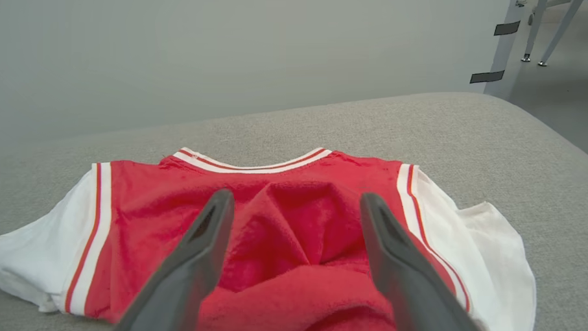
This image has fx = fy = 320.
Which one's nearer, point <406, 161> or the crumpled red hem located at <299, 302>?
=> Pretty sure it's the crumpled red hem located at <299, 302>.
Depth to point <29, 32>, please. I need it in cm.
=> Somewhere near 54.4 cm.
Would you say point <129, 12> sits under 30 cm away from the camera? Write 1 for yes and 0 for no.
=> 0
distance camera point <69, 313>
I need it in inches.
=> Around 8.3 in.
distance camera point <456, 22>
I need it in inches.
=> 23.0 in or so.
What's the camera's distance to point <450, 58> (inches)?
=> Maybe 24.6 in.
